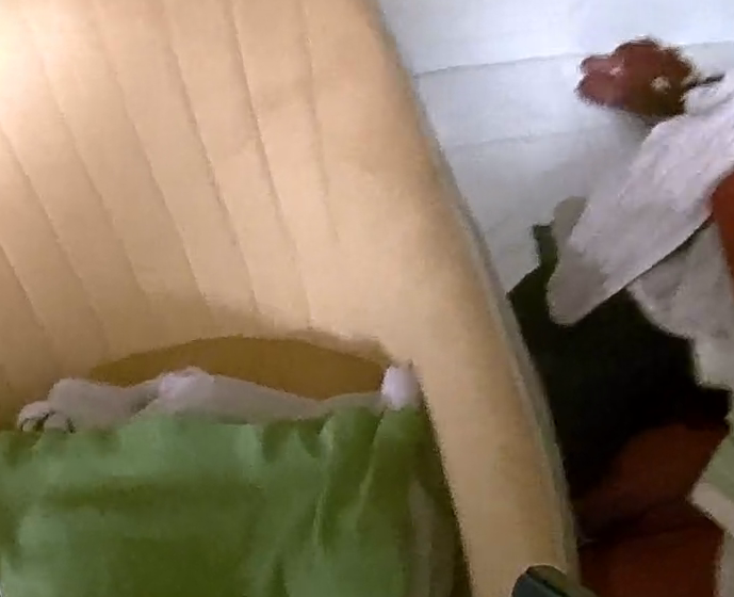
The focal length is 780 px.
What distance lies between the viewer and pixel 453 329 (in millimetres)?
454

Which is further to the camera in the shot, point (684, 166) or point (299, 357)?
point (299, 357)

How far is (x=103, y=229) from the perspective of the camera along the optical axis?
1.944ft

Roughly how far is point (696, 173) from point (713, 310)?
0.240 ft

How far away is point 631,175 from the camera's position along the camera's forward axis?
1.462ft

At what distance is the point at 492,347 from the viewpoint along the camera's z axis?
432 mm

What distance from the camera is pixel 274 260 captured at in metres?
0.598

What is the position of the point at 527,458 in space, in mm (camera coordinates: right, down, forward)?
(81, 78, 384)

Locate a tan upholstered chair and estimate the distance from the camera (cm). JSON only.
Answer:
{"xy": [125, 152], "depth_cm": 56.0}

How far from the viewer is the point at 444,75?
5.544 feet

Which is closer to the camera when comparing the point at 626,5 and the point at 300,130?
the point at 300,130

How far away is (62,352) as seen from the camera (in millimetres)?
638

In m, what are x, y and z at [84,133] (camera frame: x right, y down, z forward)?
(-0.204, -0.125, 0.550)

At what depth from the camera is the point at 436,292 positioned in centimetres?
47.9

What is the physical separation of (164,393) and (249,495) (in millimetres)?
135

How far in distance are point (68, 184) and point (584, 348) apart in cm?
39.0

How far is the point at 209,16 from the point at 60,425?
0.325 meters
